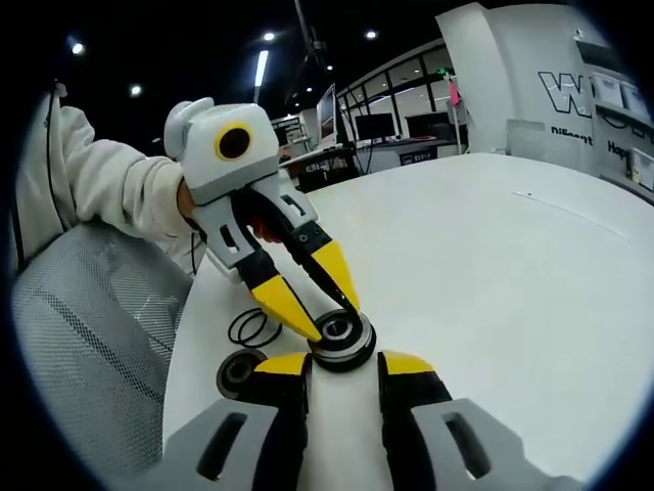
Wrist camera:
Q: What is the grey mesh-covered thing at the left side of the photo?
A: A mesh chair back
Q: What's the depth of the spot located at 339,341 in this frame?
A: about 11.8 centimetres
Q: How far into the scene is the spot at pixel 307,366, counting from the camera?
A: about 9.1 centimetres
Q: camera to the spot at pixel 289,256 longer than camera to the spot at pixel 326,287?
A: yes
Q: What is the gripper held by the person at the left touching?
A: A round black and silver part
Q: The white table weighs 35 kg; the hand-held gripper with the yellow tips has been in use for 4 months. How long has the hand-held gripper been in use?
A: 4 months
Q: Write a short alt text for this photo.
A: A person uses a hand-held gripper with yellow tips on round black and silver parts at a white table in an office.
